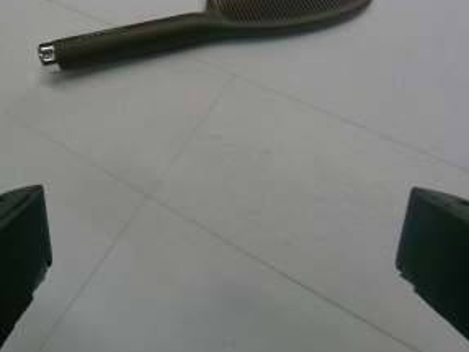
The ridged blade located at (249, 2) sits 23.2 centimetres from the camera.
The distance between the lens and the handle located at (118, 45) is 21.6 centimetres.
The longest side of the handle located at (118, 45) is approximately 11.2 centimetres.
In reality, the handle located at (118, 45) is 1.8 centimetres wide.
